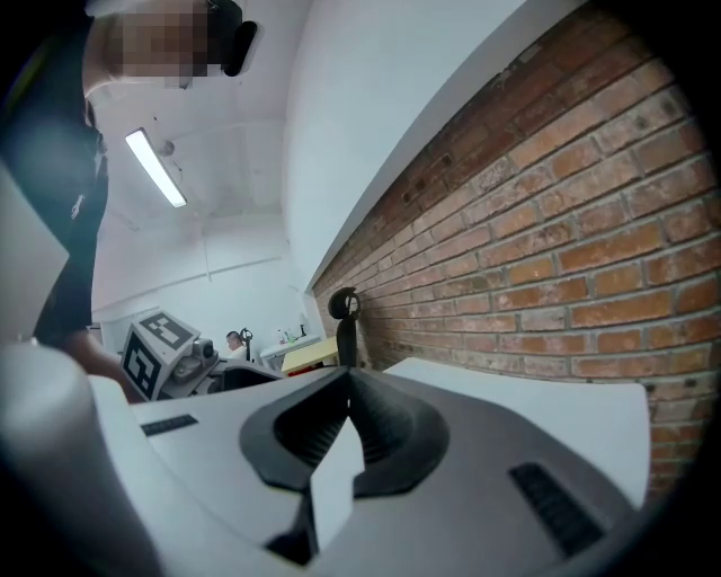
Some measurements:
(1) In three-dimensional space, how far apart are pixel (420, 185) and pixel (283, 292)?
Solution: 2.41 m
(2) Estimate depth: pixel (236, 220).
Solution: 2.40 m
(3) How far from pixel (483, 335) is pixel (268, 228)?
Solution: 3.06 m
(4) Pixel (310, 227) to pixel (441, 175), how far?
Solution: 1.05 m
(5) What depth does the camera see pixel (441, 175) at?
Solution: 0.41 m
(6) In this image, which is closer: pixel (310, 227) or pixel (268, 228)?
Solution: Pixel (310, 227)
